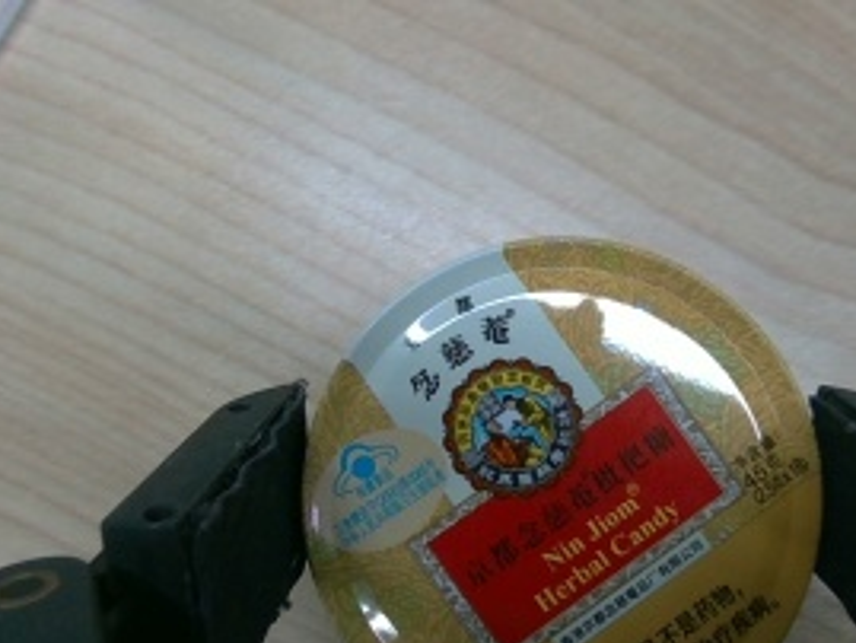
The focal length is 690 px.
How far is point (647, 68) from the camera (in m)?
0.118
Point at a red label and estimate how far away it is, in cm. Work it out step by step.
Pixel: (536, 549)
Opposite edges: (468, 599), (687, 440)
Apparent size = √((687 − 468)² + (599 − 440)²) = 271 px
Actual size ≈ 3.1 cm
Depth = focal length × actual size / apparent size = 690 × 3.1 / 271 = 7.9 cm
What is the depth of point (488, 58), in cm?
11.7
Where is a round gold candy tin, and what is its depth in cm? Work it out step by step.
Pixel: (564, 469)
Opposite edges: (307, 499), (819, 499)
Apparent size = 819 − 307 = 512 px
Actual size ≈ 6.1 cm
Depth = focal length × actual size / apparent size = 690 × 6.1 / 512 = 8.2 cm
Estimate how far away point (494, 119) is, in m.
0.117
